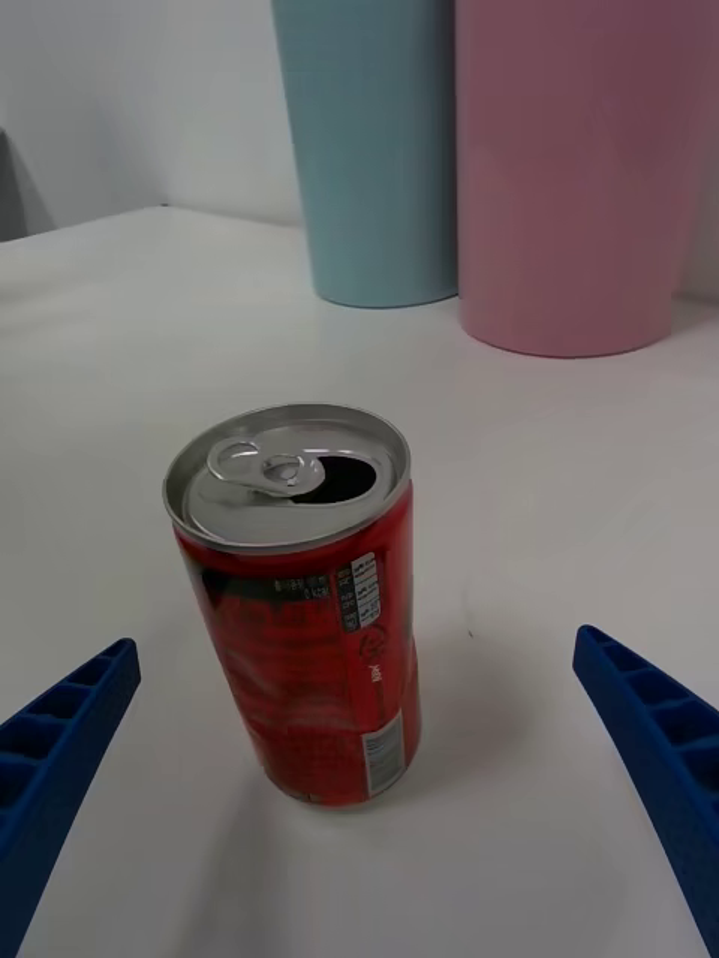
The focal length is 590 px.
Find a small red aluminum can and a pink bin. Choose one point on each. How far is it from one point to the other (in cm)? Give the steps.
Small red aluminum can: at (307, 617), depth: about 11.4 cm
Pink bin: at (586, 163), depth: about 31.6 cm
Difference across the image: about 24.1 cm
Depth difference = 31.6 - 11.4 = 20.2 cm
Distance = sqrt(difference across the image^2 + depth difference^2) = sqrt(24.1^2 + 20.2^2) = 31.4 cm
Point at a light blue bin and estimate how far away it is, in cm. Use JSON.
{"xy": [372, 141], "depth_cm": 41.1}
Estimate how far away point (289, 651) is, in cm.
12.0
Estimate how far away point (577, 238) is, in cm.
34.0
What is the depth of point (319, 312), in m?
0.493
